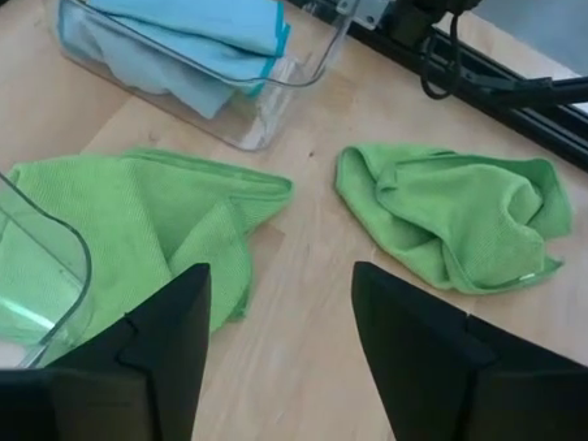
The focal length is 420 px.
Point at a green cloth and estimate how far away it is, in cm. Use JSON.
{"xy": [463, 212], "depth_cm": 37.9}
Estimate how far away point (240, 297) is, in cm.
31.9
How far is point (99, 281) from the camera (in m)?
0.30
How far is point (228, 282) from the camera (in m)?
0.32
